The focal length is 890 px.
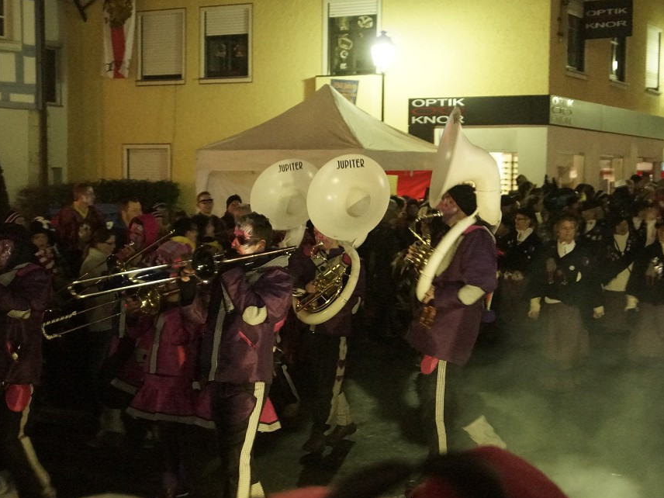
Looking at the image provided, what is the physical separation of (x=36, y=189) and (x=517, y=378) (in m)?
12.0

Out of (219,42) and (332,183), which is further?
(219,42)

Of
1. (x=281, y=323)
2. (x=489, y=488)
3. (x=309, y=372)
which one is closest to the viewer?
(x=489, y=488)

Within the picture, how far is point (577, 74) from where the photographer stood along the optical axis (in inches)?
732

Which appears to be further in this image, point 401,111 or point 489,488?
point 401,111

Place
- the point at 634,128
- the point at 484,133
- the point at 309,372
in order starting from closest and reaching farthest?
1. the point at 309,372
2. the point at 484,133
3. the point at 634,128

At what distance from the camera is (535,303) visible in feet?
27.2

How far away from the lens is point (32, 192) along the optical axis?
57.2 ft

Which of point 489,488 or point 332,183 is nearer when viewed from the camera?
point 489,488

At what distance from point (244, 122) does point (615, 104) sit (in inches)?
342

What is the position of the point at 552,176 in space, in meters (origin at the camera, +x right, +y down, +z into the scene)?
(4.42, -1.45, 17.96)

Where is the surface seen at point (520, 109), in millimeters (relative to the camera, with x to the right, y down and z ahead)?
(3600, -2664, 17176)

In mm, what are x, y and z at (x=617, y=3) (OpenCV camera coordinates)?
(5731, -4922, 18054)

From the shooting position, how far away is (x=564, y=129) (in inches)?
712

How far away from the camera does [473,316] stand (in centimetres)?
551

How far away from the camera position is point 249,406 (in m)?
4.78

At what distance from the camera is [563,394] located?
789 cm

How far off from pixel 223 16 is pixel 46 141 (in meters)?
4.59

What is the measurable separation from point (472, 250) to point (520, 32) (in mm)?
12881

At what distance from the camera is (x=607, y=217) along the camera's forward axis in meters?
9.81

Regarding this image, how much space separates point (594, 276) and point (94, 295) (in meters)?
4.57

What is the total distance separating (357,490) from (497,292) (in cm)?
835

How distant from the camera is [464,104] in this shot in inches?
687
